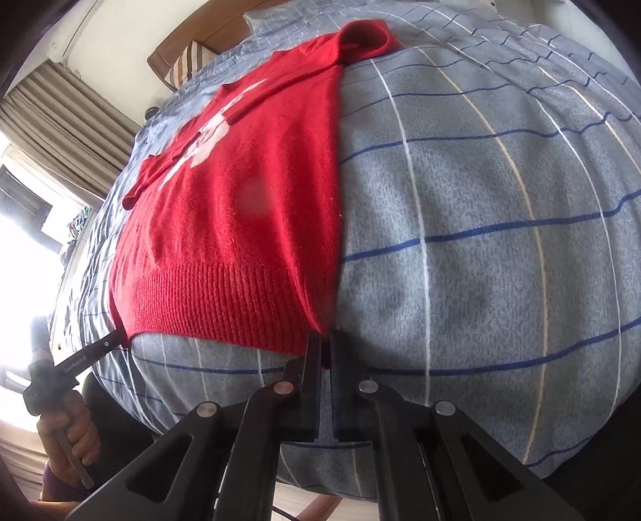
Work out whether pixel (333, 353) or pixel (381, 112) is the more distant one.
Pixel (381, 112)
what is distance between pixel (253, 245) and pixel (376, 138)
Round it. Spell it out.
Eight centimetres
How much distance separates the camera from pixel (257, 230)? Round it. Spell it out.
Twelve centimetres
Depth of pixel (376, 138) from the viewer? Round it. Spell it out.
Eleven centimetres
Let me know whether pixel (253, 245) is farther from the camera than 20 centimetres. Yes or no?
No
